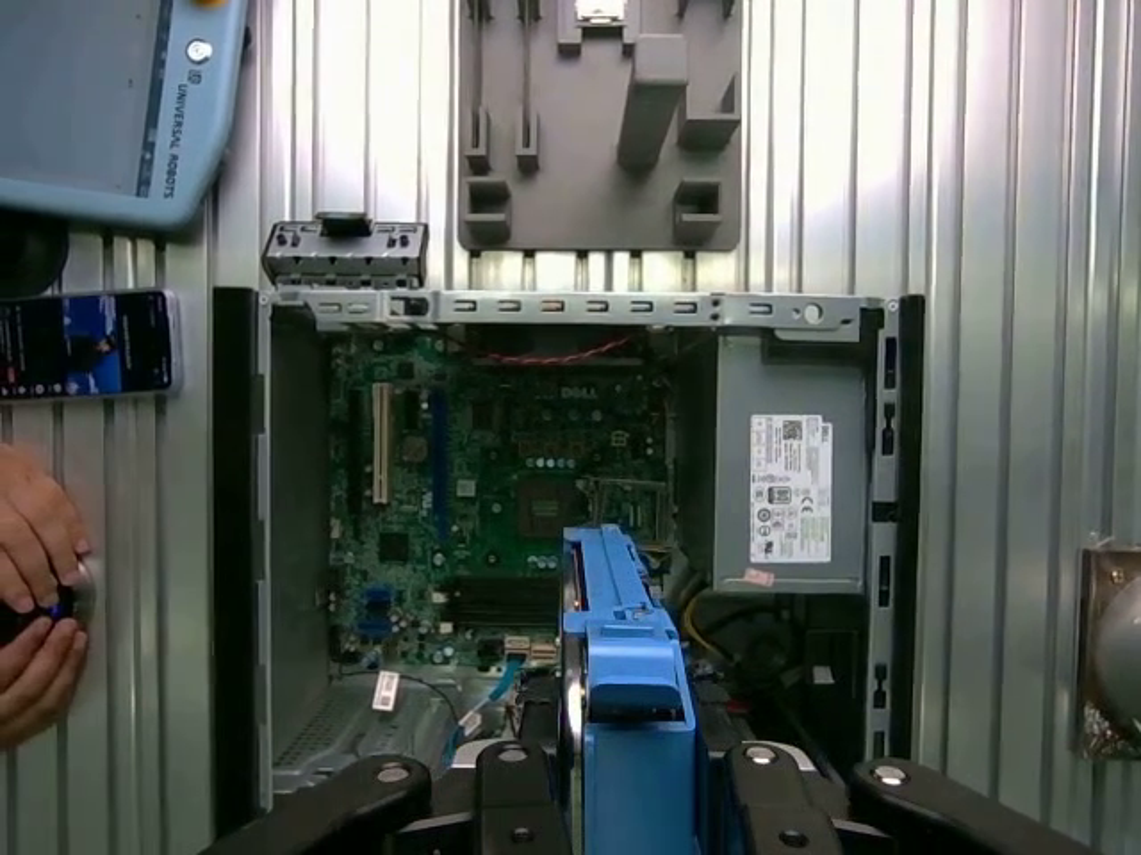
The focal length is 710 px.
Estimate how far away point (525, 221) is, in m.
0.515
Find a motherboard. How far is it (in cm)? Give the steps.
Location: (469, 453)
Opposite edges: (332, 500), (671, 500)
Apparent size = 671 − 332 = 339 px
Actual size ≈ 24.5 cm
Distance from the camera = focal length × actual size ÷ apparent size = 710 × 24.5 ÷ 339 = 51.3 cm
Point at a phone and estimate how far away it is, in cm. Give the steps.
Location: (68, 346)
Opposite edges: (85, 295), (91, 396)
Apparent size = √((91 − 85)² + (396 − 295)²) = 101 px
Actual size ≈ 7.5 cm
Distance from the camera = focal length × actual size ÷ apparent size = 710 × 7.5 ÷ 101 = 52.7 cm
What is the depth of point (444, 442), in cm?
50.7
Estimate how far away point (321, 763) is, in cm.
40.1
